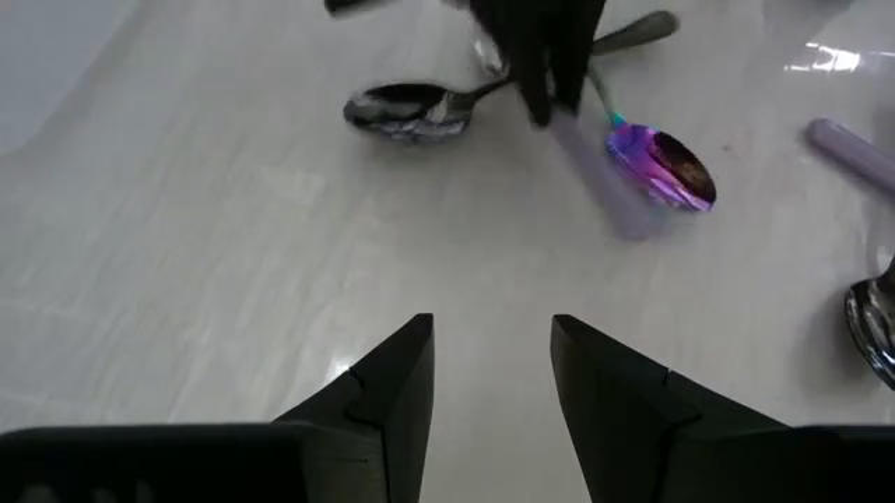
Q: in gripper-cam coordinates, is the dark spoon near [406, 108] an up move or a down move?
A: up
Q: lateral offset of the dark spoon near [406, 108] from the gripper fingers? I need it in metres. Positive means right.
A: -0.033
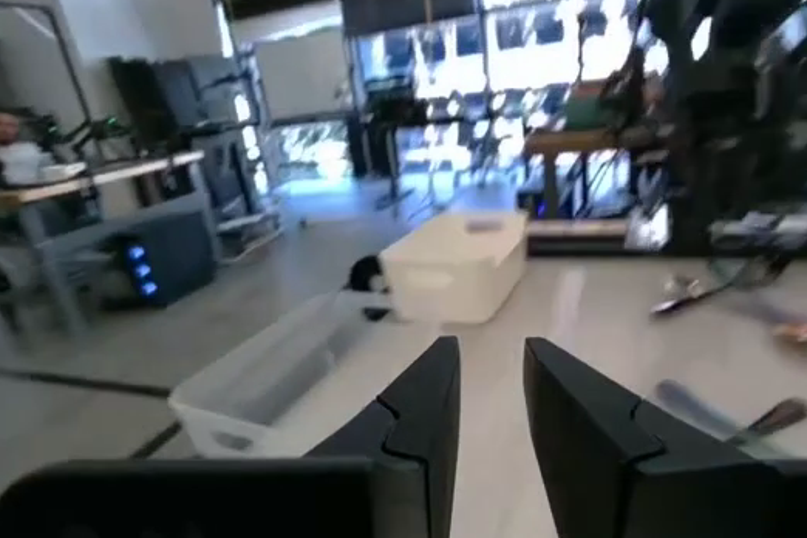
Q: in gripper-cam coordinates, is the bins near [489, 368] an up move or a down move?
A: down
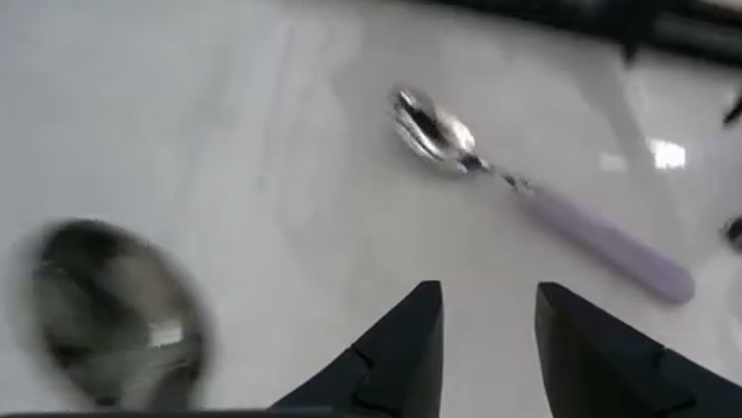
Q: in gripper-cam coordinates, is the dark spoon an up move or a down move?
A: down
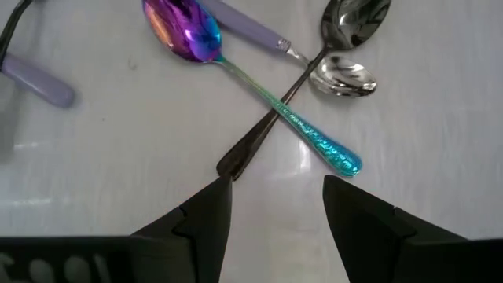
Q: in gripper-cam coordinates, is the teal handle near [262, 91] an up move or a down move?
A: up
